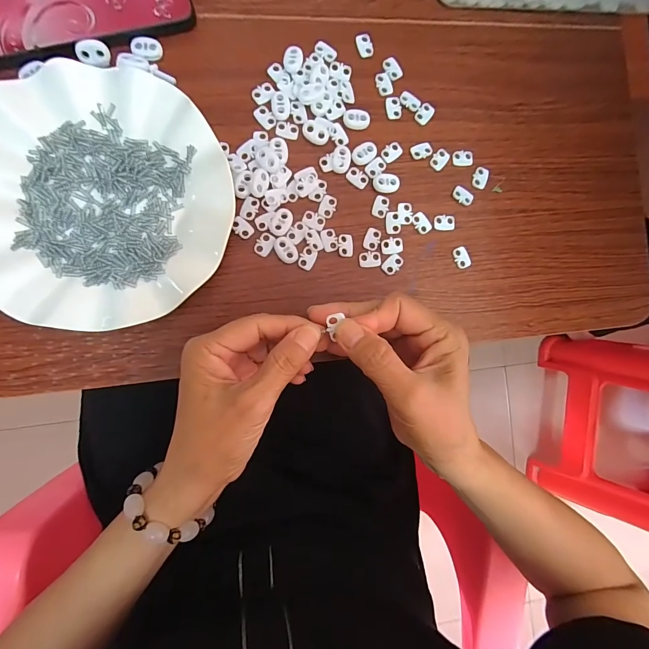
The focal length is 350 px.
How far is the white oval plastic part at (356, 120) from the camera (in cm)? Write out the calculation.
Edge pixels: (342, 119), (370, 119)
True span ≈ 2.3 cm
Span in the image = 370 - 342 = 28 px
Distance = focal length × true span / span in the image = 350 × 2.3 / 28 = 28.7 cm
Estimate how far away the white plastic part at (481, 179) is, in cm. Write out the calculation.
Edge pixels: (483, 167), (476, 189)
True span ≈ 2.1 cm
Span in the image = √((483 - 476)² + (189 - 167)²) = 23 px
Distance = focal length × true span / span in the image = 350 × 2.1 / 23 = 32.0 cm
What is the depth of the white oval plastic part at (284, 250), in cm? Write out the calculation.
Edge pixels: (286, 237), (286, 263)
True span ≈ 2.1 cm
Span in the image = 263 - 237 = 26 px
Distance = focal length × true span / span in the image = 350 × 2.1 / 26 = 28.3 cm
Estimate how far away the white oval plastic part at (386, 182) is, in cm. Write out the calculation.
Edge pixels: (372, 183), (400, 183)
True span ≈ 2.3 cm
Span in the image = 400 - 372 = 28 px
Distance = focal length × true span / span in the image = 350 × 2.3 / 28 = 28.7 cm
